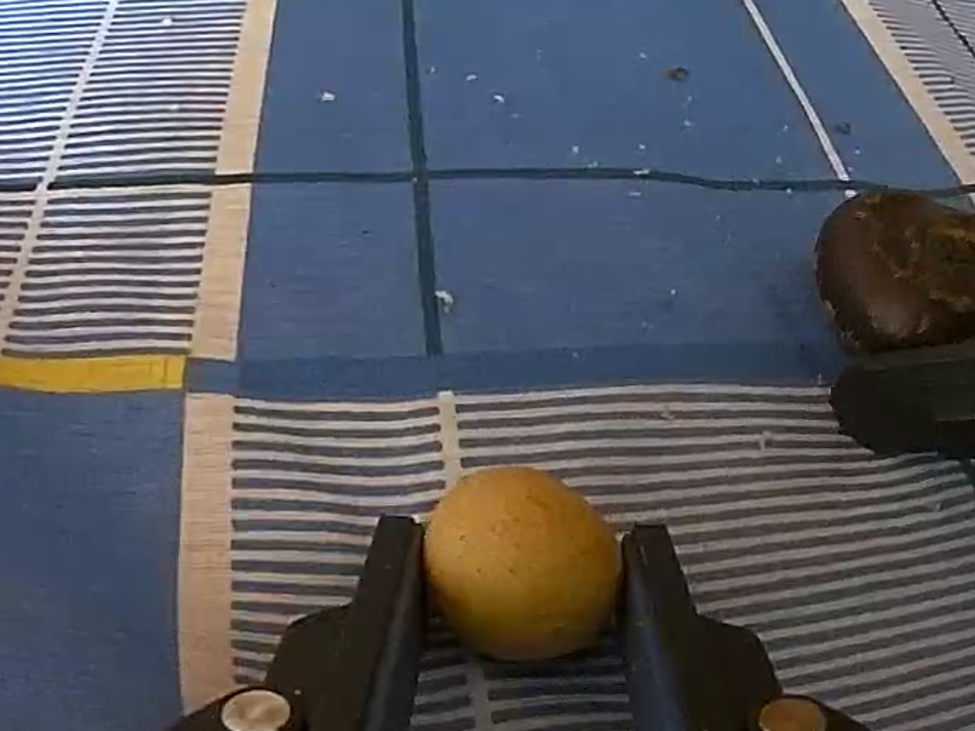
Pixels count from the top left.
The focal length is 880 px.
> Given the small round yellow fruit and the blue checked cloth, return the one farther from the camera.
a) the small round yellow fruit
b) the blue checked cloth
b)
